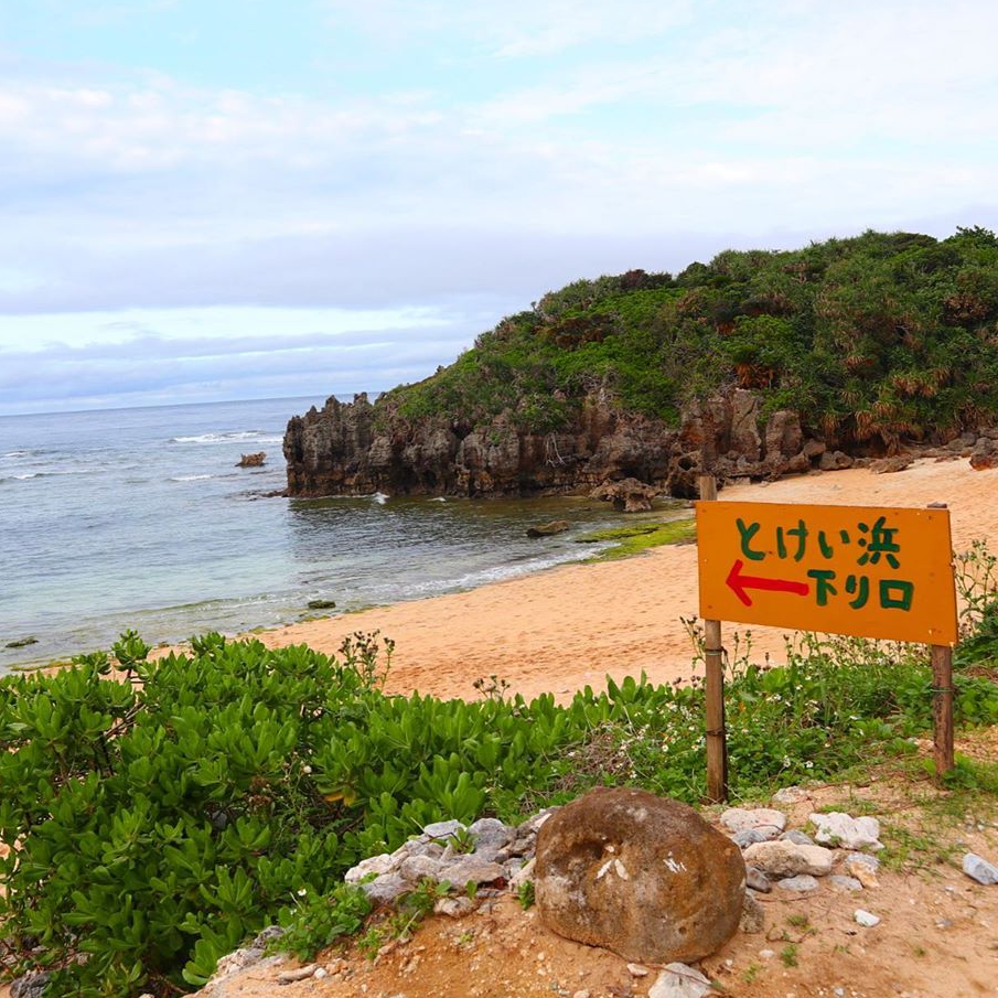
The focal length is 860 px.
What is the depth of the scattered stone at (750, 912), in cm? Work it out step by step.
Opposite edges: (751, 894), (745, 933)
Real size ≈ 16.1 cm
Size in pixels = √((751 - 745)² + (933 - 894)²) = 39 px
Depth = focal length · real size / size in pixels = 860 · 16.1 / 39 = 355.0 cm
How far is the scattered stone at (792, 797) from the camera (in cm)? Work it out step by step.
Opposite edges: (771, 800), (807, 792)
Real size ≈ 20.3 cm
Size in pixels = √((807 - 771)² + (800 - 792)²) = 37 px
Depth = focal length · real size / size in pixels = 860 · 20.3 / 37 = 471.8 cm
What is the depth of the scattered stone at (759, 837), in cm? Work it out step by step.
Opposite edges: (738, 845), (780, 831)
Real size ≈ 21.2 cm
Size in pixels = √((780 - 738)² + (845 - 831)²) = 44 px
Depth = focal length · real size / size in pixels = 860 · 21.2 / 44 = 414.4 cm
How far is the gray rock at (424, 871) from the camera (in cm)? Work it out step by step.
Opposite edges: (399, 870), (449, 865)
Real size ≈ 23.6 cm
Size in pixels = √((449 - 399)² + (870 - 865)²) = 50 px
Depth = focal length · real size / size in pixels = 860 · 23.6 / 50 = 405.9 cm
